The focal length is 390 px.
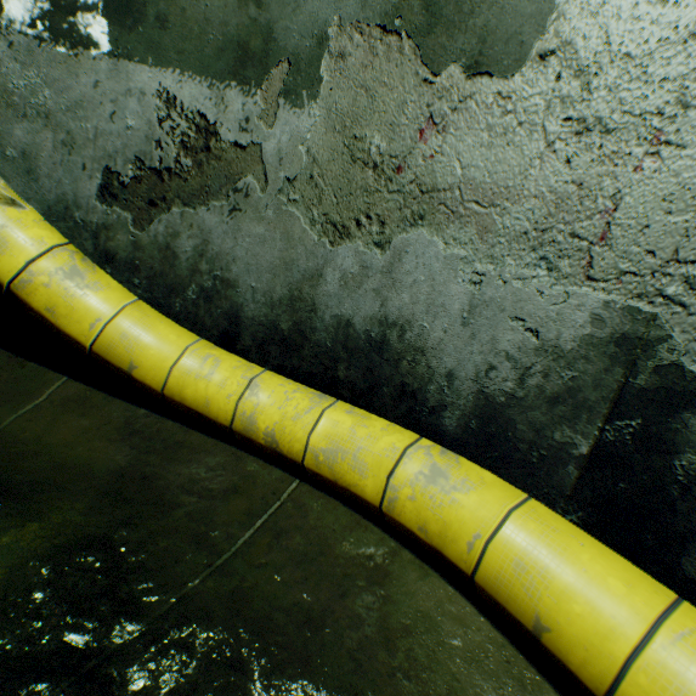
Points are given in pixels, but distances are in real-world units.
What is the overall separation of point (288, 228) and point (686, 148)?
70.0 inches

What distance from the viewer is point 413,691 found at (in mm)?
1299

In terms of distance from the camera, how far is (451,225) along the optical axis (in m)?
1.91

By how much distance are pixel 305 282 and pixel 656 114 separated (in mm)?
1666

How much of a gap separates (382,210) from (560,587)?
1777mm

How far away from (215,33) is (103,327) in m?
1.76

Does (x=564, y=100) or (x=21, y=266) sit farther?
(x=21, y=266)

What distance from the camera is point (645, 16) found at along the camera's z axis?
4.74 ft

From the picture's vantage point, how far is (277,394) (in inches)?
80.2

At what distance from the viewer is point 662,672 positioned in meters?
1.02

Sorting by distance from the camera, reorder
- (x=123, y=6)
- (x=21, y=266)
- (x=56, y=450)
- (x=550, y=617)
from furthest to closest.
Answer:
1. (x=123, y=6)
2. (x=56, y=450)
3. (x=21, y=266)
4. (x=550, y=617)

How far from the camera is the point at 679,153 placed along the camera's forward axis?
1383 millimetres

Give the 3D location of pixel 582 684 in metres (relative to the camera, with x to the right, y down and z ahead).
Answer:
(0.70, 1.01, 1.17)

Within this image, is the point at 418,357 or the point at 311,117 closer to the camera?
the point at 418,357

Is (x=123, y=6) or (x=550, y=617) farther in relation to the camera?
(x=123, y=6)

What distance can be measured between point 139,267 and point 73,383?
0.84m

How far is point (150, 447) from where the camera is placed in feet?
7.00

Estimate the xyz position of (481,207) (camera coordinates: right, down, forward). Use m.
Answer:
(0.61, -0.64, 1.82)

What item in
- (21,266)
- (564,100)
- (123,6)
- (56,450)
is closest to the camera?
(564,100)

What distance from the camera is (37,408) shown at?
86.4 inches

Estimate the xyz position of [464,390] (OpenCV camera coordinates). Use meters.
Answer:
(0.56, 0.21, 1.90)

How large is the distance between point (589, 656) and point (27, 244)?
2819 mm

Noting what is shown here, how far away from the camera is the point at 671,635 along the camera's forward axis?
3.49ft
